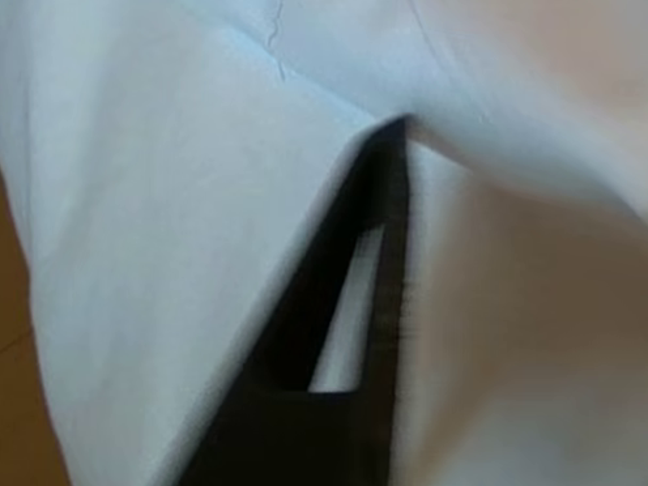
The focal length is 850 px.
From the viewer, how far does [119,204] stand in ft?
0.564

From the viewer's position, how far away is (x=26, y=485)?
74.7cm

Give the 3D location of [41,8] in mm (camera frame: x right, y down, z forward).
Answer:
(-57, -49, 185)

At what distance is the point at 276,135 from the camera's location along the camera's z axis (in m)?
0.155

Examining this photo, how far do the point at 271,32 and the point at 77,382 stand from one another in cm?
7.8

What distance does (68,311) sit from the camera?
178 millimetres

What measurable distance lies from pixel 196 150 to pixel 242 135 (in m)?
0.010

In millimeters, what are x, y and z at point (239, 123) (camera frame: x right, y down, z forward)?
(-15, -22, 159)

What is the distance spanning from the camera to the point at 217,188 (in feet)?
0.525

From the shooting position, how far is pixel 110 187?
0.173 meters

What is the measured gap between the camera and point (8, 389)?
30.08 inches

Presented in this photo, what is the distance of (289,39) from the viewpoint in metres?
0.154

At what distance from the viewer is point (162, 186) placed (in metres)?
0.166

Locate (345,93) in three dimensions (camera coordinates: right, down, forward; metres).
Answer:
(0.004, -0.026, 0.149)
